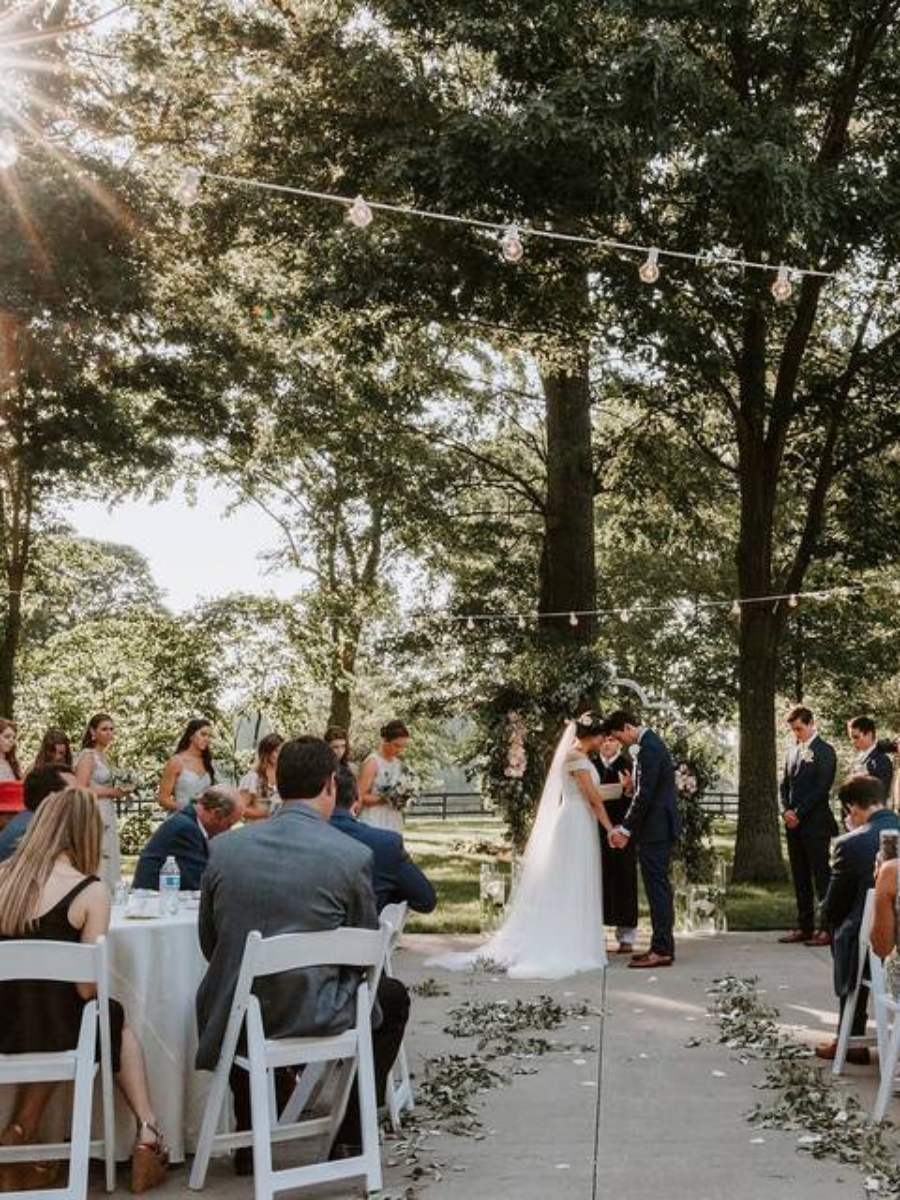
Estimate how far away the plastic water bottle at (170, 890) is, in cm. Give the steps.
Edges: (169, 856), (169, 916)
True size ≈ 25.3 cm
Size in pixels = 916 − 856 = 60 px
Focal length ≈ 1340 px
Depth = focal length × true size / size in pixels = 1340 × 25.3 / 60 = 565.0 cm
